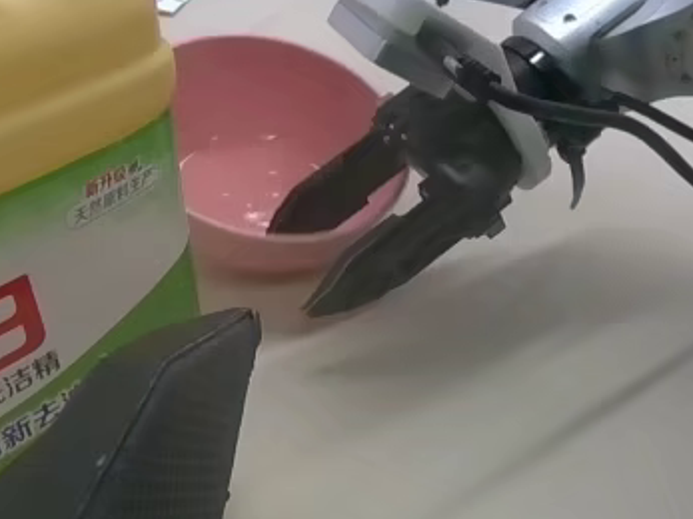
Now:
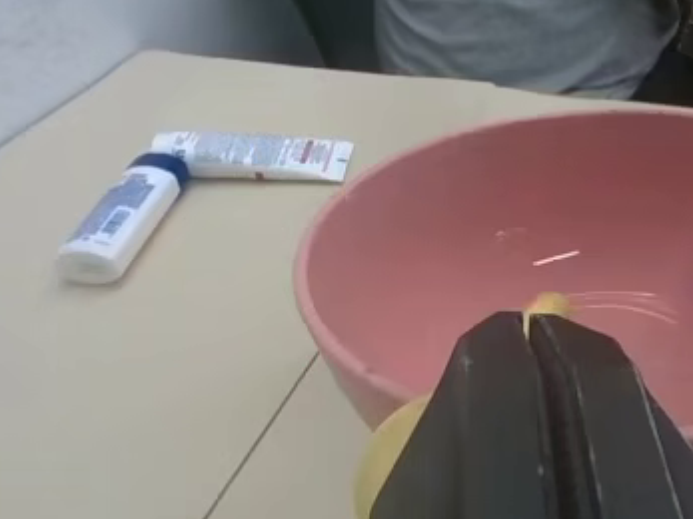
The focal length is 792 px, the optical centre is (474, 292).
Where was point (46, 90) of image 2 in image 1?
out of view
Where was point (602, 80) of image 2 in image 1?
hidden
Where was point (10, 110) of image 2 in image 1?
out of view
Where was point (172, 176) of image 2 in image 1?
out of view
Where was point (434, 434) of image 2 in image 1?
on the gripper
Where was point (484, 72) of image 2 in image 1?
out of view
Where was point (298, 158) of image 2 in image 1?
out of view
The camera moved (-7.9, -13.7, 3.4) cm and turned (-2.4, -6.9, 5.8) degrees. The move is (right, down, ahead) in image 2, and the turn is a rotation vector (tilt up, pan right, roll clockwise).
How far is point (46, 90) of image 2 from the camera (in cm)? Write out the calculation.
Same point in image 1: out of view, so can't triangulate
Depth by eye ≈ 70.0 cm
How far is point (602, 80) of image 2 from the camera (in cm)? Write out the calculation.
Same point in image 1: hidden, so can't triangulate
Depth by eye ≈ 91.3 cm
